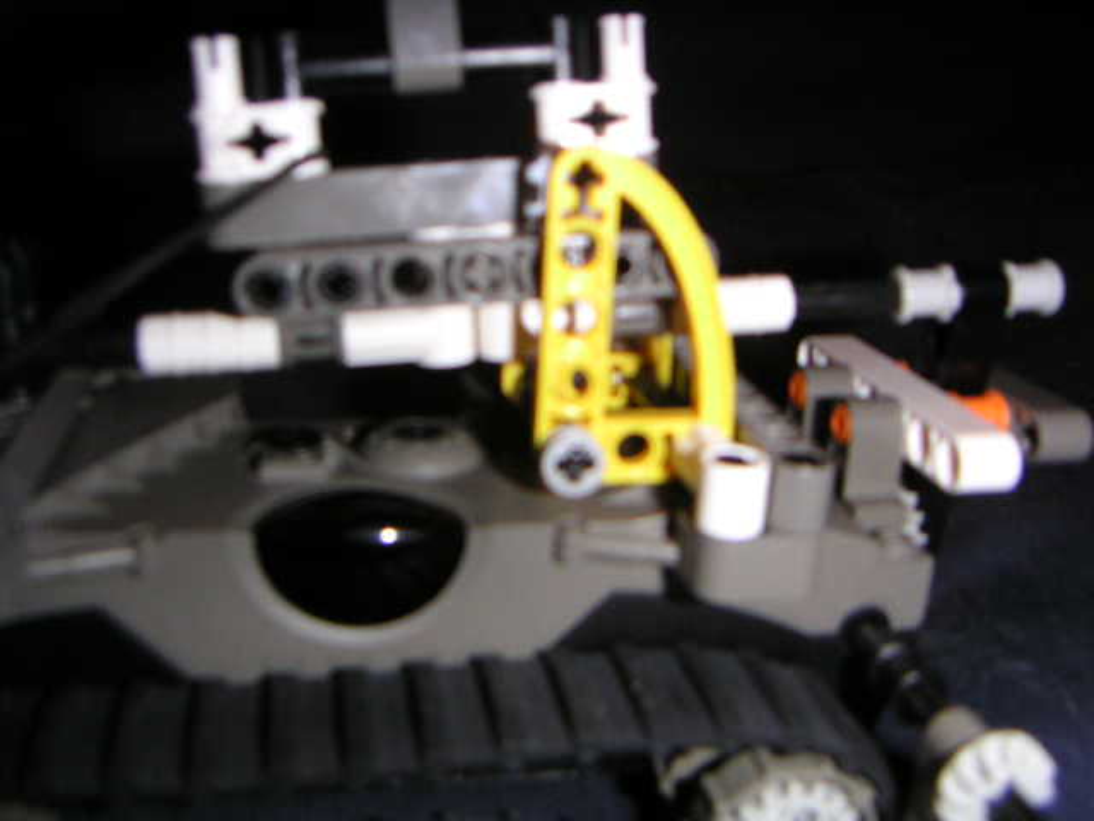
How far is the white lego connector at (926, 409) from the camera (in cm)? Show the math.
Endpoints: (797, 349), (1017, 485)
Real size ≈ 3.7 cm
Size in pixels = √((1017 − 797)² + (485 − 349)²) = 259 px
Focal length ≈ 1170 px
Distance = focal length × real size ÷ size in pixels = 1170 × 3.7 ÷ 259 = 16.7 cm
